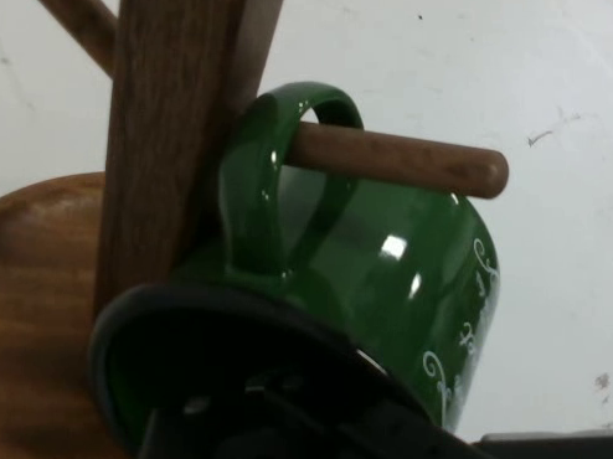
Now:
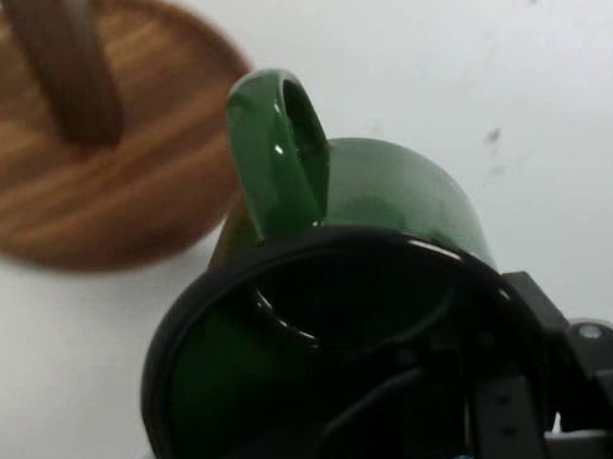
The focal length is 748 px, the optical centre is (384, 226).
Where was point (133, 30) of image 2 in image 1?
hidden
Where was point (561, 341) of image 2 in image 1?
on the gripper
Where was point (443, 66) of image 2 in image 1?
[543, 295]
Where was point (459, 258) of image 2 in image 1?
moved
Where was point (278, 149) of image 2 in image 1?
moved
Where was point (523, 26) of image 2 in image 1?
out of view
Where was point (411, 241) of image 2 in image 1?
moved
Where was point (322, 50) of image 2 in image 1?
hidden
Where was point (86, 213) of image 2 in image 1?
hidden
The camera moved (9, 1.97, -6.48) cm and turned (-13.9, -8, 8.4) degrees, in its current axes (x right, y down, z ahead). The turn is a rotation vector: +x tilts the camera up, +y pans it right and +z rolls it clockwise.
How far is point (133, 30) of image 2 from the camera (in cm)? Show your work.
Match in image 1: hidden, so can't triangulate
Depth ≈ 36.4 cm
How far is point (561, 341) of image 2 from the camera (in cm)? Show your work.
Match in image 1: it moves with the camera, so can't triangulate
Depth ≈ 15.2 cm
